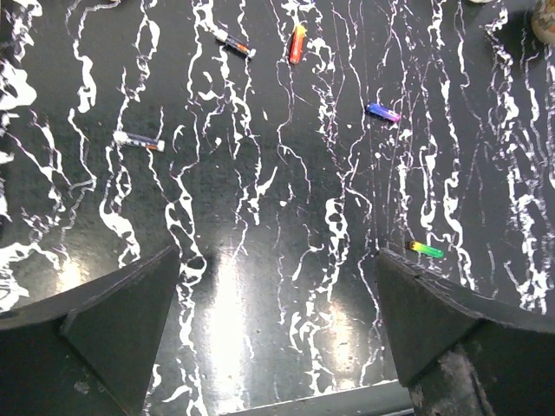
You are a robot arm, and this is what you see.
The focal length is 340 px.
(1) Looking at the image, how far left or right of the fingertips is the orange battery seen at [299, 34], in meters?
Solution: Approximately 0.023 meters right.
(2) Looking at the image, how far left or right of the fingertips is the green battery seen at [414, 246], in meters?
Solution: Approximately 0.160 meters right.
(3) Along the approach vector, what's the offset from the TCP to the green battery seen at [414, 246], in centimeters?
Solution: Looks like 14.2 centimeters.
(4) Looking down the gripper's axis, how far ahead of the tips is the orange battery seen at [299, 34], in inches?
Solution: 12.3 inches ahead.
